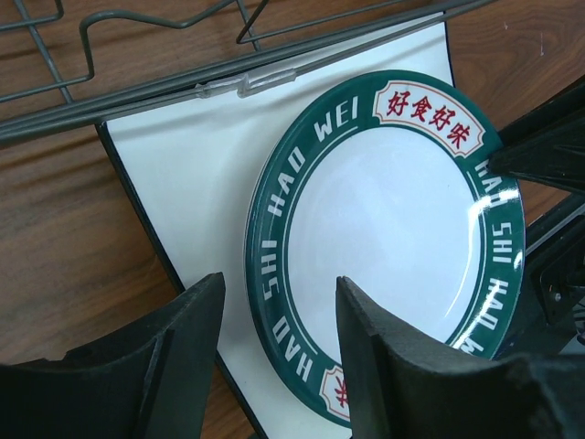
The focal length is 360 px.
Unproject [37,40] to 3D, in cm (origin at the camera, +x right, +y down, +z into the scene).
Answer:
(-13.9, -9.7, 18.7)

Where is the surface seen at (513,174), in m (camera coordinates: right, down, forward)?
(0.140, -0.031, 0.230)

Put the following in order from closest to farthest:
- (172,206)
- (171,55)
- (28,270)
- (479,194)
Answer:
(172,206) < (28,270) < (171,55) < (479,194)

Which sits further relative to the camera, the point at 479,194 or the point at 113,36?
the point at 479,194

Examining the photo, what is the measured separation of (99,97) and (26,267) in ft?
0.336

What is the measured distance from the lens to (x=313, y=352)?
0.614 ft

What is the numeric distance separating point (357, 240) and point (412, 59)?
0.116 meters

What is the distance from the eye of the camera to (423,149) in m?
0.222

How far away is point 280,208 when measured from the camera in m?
0.172

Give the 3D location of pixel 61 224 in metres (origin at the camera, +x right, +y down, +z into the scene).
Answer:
(-0.133, 0.001, 0.198)

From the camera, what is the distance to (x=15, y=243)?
0.623ft

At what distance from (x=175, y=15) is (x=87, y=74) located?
0.215 ft

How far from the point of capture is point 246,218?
0.577ft

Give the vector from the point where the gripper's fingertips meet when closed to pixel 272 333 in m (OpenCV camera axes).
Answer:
(-0.004, 0.027, 0.018)

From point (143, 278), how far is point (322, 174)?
0.127 meters

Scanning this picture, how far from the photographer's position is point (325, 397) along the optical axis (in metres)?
0.181

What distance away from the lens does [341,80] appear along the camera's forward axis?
0.195 meters

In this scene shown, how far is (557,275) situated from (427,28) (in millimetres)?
338

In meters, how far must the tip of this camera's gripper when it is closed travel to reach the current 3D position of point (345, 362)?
0.044

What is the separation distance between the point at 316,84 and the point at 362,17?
131mm

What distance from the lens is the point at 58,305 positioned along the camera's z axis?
200 mm

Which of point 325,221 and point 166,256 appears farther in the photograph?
point 325,221

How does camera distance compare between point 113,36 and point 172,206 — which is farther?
point 113,36

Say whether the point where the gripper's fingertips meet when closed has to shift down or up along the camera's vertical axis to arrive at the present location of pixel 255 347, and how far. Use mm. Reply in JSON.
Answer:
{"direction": "down", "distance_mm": 40}

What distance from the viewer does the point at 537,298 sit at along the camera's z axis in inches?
15.56

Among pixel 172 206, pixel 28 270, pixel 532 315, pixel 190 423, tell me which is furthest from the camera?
pixel 532 315

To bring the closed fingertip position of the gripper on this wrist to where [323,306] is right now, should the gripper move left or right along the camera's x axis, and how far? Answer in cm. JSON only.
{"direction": "right", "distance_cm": 2.2}
